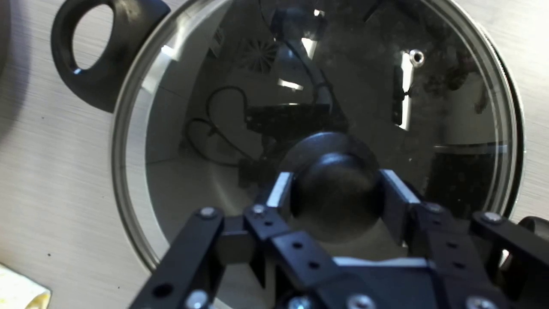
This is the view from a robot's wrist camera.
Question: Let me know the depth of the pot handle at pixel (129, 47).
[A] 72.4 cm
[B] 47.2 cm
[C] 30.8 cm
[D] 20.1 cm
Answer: [D]

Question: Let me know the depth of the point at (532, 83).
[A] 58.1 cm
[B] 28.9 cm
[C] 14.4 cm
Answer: [B]

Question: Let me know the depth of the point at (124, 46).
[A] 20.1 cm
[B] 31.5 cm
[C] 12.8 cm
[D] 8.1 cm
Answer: [A]

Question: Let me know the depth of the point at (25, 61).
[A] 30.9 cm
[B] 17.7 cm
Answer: [A]

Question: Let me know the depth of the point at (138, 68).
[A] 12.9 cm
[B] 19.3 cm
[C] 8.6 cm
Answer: [B]

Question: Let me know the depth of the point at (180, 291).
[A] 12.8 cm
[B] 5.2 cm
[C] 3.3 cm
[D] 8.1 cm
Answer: [D]

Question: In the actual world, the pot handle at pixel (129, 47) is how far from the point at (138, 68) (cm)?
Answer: 1.9 cm

